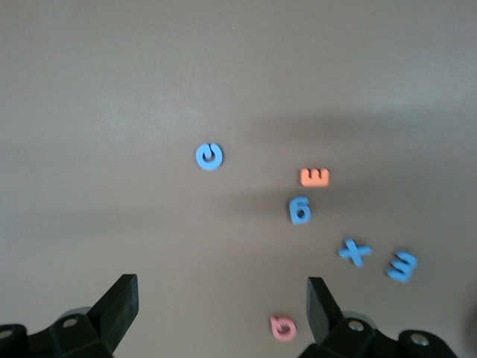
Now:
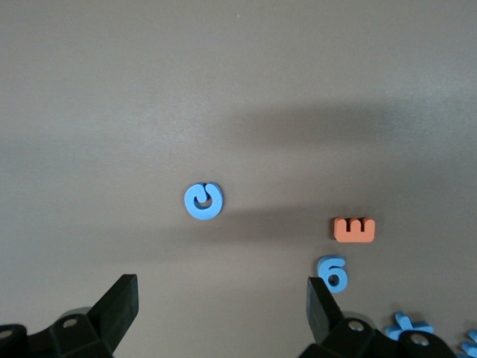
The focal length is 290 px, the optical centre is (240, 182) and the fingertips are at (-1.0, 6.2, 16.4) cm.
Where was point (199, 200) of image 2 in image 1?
[206, 156]
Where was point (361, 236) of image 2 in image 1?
[319, 182]
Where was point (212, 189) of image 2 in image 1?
[216, 148]
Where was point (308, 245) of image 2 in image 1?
[282, 188]
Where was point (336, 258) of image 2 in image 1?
[302, 198]
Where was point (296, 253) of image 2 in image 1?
[274, 195]
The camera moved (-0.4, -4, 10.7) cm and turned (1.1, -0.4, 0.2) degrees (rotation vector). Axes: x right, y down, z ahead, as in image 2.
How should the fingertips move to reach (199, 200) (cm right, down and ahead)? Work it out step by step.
Same point in image 1: (206, 156)
Lens distortion: small
Without the rotation = (206, 156) rotated by (-1.1, 0.4, -0.2) degrees = (208, 162)
Parallax in y = 162 − 200 = -38 px
Pixels from centre = 162 − 182 = -20 px
Depth = (focal length × move down − pixels from centre × move ahead) / parallax = (290 × (-4) − (-20) × 10.7) / (-38) = (-1160 − (-214)) / (-38) = -946 / (-38) = 24.9 cm
Right of the camera = (x − centre x) × depth / focal length = (199 − 240) × 24.9 / 290 = -3.5 cm
Down from the camera = (y − centre y) × depth / focal length = (200 − 182) × 24.9 / 290 = 1.5 cm
Offset = (right, down, depth) − fingertips = (-3.5, 1.5, 24.9) − (-1.0, 6.2, 16.4) = (-2.5, -4.7, 8.5) cm
Between the fingers? no
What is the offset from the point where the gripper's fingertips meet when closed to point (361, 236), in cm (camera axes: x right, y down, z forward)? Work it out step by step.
Same point in image 1: (319, 182)
Lens distortion: small
Without the rotation = (319, 182) rotated by (-1.1, 0.4, -0.2) degrees = (321, 187)
Parallax in y = 187 − 236 = -49 px
Pixels from centre = 187 − 182 = 5 px
Depth = (focal length × move down − pixels from centre × move ahead) / parallax = (290 × (-4) − 5 × 10.7) / (-49) = (-1160 − 53.5) / (-49) = -1213.5 / (-49) = 24.8 cm
Right of the camera = (x − centre x) × depth / focal length = (361 − 240) × 24.8 / 290 = 10.3 cm
Down from the camera = (y − centre y) × depth / focal length = (236 − 182) × 24.8 / 290 = 4.6 cm
Offset = (right, down, depth) − fingertips = (10.3, 4.6, 24.8) − (-1.0, 6.2, 16.4) = (11.3, -1.6, 8.4) cm
Between the fingers? no
